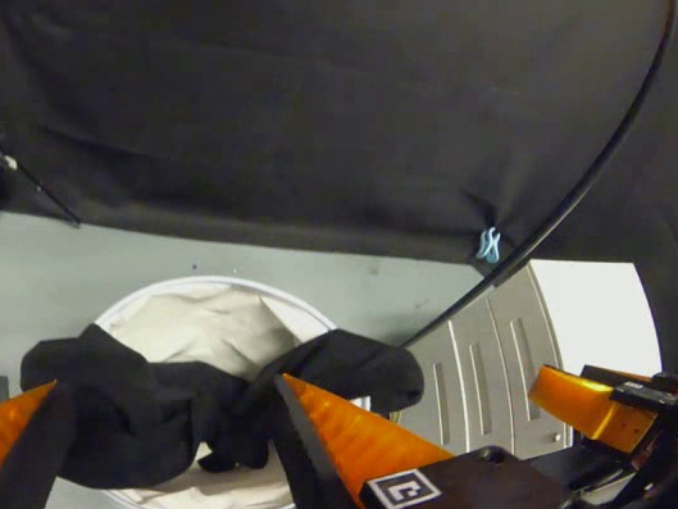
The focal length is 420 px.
### Q: distance between the white hamper @ x=196, y=327 and the spot at pixel x=472, y=242, in centimetres? Reply in plain English.
Straight-line distance, the white hamper @ x=196, y=327 to the spot at pixel x=472, y=242: 110.8 centimeters.

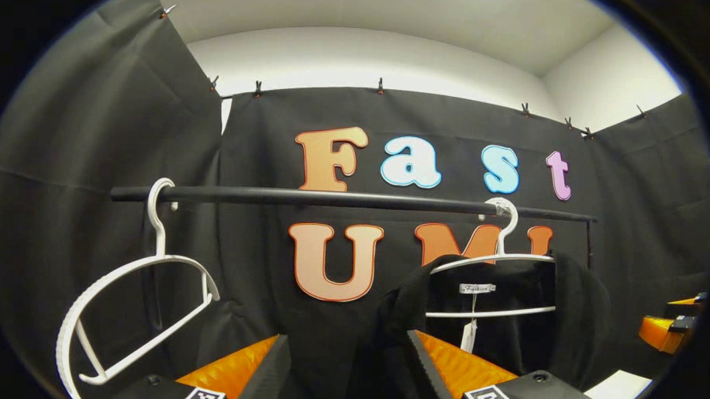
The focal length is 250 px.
### Q: distance between the black rail @ x=348, y=201 and the spot at pixel x=229, y=55, in centimetres? Reply in plain English.
Straight-line distance, the black rail @ x=348, y=201 to the spot at pixel x=229, y=55: 193.6 centimeters.

